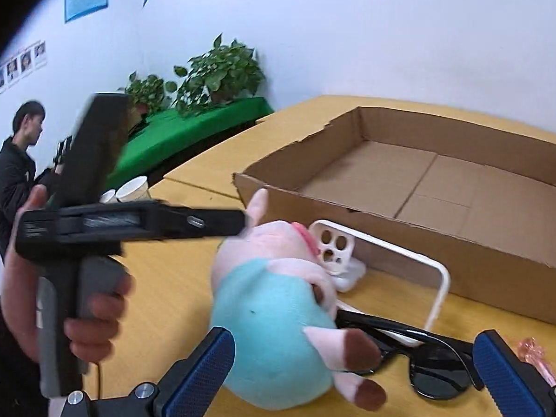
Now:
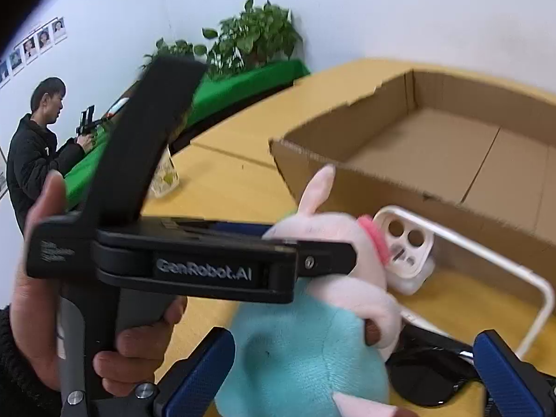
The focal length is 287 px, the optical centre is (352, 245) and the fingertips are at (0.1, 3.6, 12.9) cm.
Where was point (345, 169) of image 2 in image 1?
[289, 196]
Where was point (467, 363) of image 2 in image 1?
[393, 339]
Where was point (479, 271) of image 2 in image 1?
[404, 270]
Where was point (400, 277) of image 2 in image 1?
[334, 276]
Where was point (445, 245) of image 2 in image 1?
[369, 248]
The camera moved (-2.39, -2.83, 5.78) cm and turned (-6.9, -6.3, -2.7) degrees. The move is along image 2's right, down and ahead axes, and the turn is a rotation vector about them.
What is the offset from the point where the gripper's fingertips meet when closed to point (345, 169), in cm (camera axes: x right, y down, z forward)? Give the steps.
Match in image 1: (289, 196)
Lens distortion: too large to triangulate
Depth by eye ≈ 22.3 cm
Right of the camera = (x - centre x) × depth / focal length = (345 - 352) × 22.3 / 287 = -0.5 cm
Down from the camera = (y - centre y) × depth / focal length = (169 - 245) × 22.3 / 287 = -5.9 cm
From the fingertips = (right, down, depth) - fingertips = (-0.5, -5.9, 22.3) - (0.1, 3.6, 12.9) = (-0.6, -9.5, 9.4) cm
Between the fingers? no
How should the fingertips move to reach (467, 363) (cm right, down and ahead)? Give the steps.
Match in image 1: (393, 339)
Lens distortion: too large to triangulate
Depth by eye ≈ 16.8 cm
Right of the camera ≈ 7.7 cm
Down from the camera ≈ 7.9 cm
From the fingertips = (right, down, depth) - fingertips = (7.7, 7.9, 16.8) - (0.1, 3.6, 12.9) = (7.6, 4.3, 3.9) cm
Between the fingers? no
